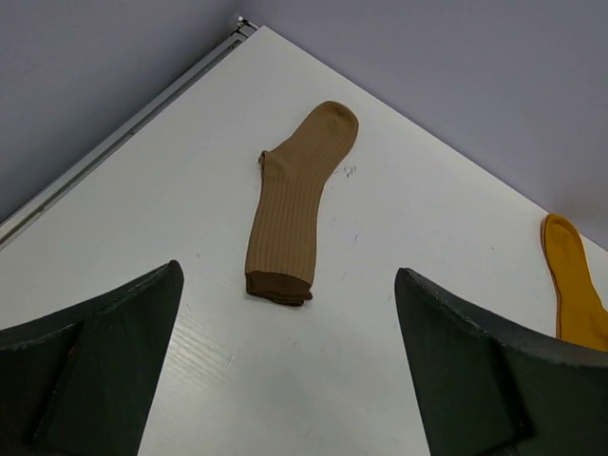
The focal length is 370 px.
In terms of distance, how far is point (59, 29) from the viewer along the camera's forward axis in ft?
1.09

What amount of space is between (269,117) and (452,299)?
0.46m

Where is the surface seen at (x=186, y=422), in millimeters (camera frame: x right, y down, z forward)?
(-105, 174, 334)

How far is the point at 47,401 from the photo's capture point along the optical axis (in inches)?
2.85

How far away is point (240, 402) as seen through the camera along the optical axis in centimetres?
35.6

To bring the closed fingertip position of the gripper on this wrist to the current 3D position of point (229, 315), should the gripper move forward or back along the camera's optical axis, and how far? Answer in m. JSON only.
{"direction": "forward", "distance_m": 0.238}

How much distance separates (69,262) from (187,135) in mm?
204

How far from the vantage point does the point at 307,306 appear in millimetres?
419

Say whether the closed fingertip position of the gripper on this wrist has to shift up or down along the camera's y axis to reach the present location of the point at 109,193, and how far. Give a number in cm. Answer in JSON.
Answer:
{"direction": "up", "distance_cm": 5.8}

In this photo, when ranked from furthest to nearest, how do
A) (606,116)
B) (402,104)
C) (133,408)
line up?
(402,104)
(606,116)
(133,408)

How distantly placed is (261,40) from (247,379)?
50.3 cm

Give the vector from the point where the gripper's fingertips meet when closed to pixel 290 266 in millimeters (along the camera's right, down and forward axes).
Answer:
(-8, 23, 273)

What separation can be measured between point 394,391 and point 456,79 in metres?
0.43

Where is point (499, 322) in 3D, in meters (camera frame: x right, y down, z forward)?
(0.048, 0.022, 0.090)

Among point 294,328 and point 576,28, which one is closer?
point 294,328

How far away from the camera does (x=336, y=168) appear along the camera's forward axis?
1.707 feet

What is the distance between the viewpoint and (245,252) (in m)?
0.42

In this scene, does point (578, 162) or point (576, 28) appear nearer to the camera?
point (576, 28)

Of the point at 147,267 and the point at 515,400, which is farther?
the point at 147,267

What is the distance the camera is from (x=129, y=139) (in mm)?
443

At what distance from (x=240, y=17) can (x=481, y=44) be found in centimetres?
38.2

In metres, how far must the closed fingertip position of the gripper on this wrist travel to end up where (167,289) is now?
0.05

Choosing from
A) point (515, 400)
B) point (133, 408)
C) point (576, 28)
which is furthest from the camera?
point (576, 28)

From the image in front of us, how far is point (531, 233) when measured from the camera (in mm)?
588

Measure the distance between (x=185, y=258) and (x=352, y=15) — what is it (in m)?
0.42

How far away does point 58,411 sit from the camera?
2.98 inches

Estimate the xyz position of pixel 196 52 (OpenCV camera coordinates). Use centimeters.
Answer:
(-16.4, -27.4, 56.9)
